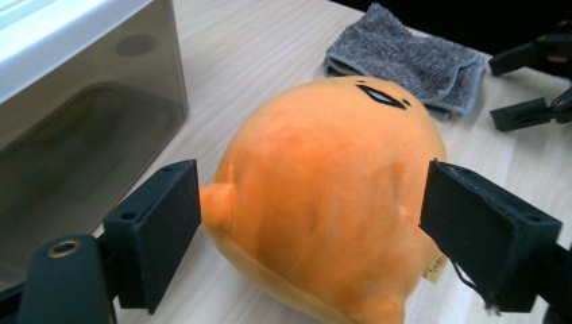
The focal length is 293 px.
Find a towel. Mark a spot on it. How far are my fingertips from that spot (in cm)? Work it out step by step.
Where the fingertips would meet: pixel (312, 178), depth ≈ 11.2 cm
Towel: pixel (412, 59), depth ≈ 31.5 cm
Forward = object depth - fingertip depth = 31.5 - 11.2 = 20.3 cm
Right of the fingertips ≈ 12.8 cm
Down from the fingertips ≈ -11.6 cm
Total distance = sqrt(forward^2 + right^2 + down^2) = sqrt(20.3^2 + 12.8^2 + (-11.6)^2) = 26.7 cm
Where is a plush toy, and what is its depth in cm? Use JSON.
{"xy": [324, 196], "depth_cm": 11.9}
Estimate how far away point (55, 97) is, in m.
0.141
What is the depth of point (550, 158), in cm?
26.5
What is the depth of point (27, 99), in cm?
12.8
